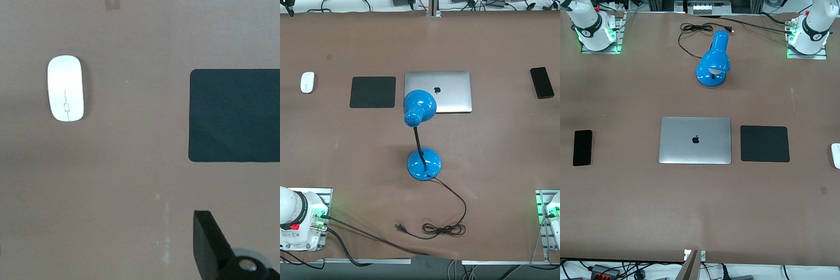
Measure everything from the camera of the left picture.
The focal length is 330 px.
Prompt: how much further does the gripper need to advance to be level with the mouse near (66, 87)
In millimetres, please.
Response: 398

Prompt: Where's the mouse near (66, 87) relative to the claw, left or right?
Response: left

